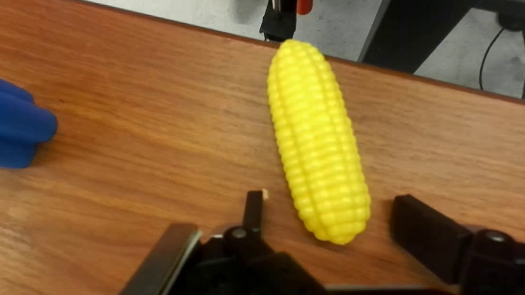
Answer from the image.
the cob @ (313,130) camera range: 6 in
real length of the cob @ (313,130): 4 in
